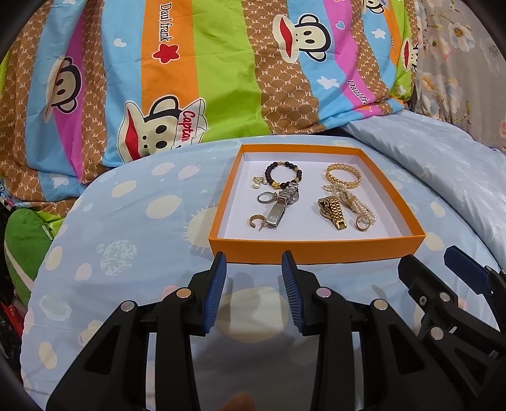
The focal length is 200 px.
| pixel of the silver watch | (281, 205) |
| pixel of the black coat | Not in the image |
| striped cartoon-monkey quilt in frame | Yep |
| orange tray position in the image | (313, 251) |
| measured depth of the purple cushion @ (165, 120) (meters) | No purple cushion visible |
